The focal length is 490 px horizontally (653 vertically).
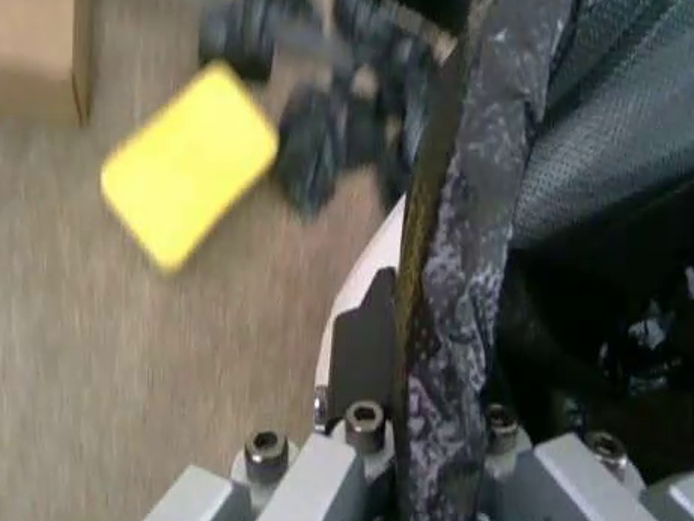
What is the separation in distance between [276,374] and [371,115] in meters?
0.188

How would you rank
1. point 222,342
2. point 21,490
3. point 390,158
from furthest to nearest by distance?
point 390,158 → point 222,342 → point 21,490

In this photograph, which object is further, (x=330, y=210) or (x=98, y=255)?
(x=330, y=210)

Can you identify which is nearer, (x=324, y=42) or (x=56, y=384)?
(x=56, y=384)

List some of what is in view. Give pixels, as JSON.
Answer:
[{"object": "black film", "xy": [444, 312]}]

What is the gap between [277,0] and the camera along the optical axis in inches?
16.61

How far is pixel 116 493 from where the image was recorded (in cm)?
30.5

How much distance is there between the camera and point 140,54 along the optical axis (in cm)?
37.3

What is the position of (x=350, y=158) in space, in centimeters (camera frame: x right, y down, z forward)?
(0.3, -6.4, 41.8)

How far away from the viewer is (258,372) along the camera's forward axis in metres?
0.356

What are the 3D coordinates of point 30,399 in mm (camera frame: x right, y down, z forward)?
(-192, 64, 297)

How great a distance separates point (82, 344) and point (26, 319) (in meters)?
0.033

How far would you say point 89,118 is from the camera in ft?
1.152

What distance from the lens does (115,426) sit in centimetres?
31.5

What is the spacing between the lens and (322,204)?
404 mm

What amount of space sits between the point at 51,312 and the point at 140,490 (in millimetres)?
102

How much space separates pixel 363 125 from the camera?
428mm

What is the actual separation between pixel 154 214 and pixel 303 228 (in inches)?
4.43
